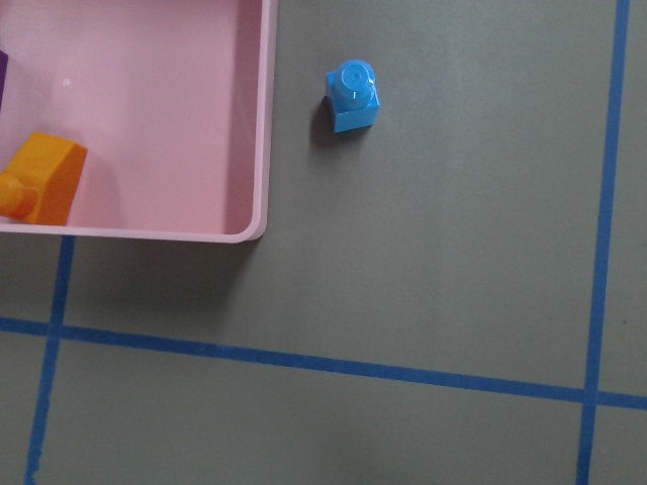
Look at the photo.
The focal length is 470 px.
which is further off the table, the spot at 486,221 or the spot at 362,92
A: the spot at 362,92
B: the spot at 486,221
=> A
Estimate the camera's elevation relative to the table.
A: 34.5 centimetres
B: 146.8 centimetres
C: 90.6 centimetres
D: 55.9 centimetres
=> A
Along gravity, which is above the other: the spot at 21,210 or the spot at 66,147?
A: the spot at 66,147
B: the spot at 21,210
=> B
